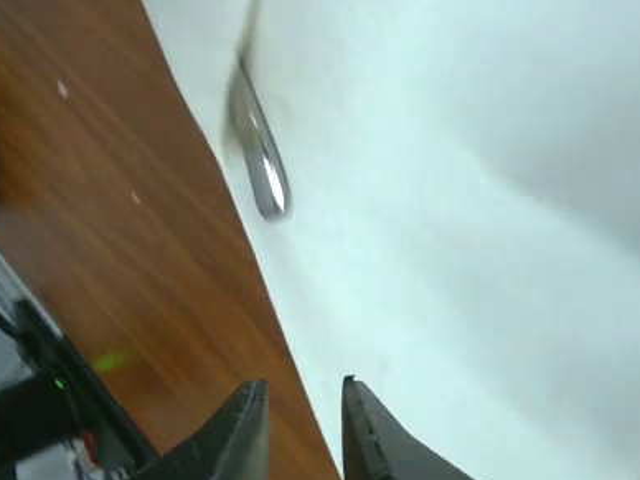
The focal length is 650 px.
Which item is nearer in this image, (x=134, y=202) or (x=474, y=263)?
(x=474, y=263)

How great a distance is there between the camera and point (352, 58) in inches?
8.97

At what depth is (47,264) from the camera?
20.00 inches

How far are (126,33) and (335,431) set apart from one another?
21.8 centimetres

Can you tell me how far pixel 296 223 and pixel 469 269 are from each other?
84 millimetres

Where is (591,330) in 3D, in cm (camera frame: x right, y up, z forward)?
(8.0, -2.7, 19.0)

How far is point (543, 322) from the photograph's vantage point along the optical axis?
201 millimetres

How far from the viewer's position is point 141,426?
468 mm

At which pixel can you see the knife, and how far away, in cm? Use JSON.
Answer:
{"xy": [259, 167], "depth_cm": 27.6}

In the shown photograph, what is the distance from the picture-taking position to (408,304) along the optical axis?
24.0 centimetres

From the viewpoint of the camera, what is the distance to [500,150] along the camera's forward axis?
0.20 metres

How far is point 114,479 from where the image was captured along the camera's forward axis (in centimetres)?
49.2

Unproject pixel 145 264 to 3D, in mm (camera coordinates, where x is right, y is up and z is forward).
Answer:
(-104, -15, 386)

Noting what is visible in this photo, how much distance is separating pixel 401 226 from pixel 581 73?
0.08 meters

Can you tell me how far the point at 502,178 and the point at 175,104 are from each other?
0.581 feet

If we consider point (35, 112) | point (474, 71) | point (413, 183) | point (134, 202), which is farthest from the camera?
point (35, 112)

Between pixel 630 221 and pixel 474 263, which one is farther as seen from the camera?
pixel 474 263

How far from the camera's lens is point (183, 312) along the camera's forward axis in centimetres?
36.9
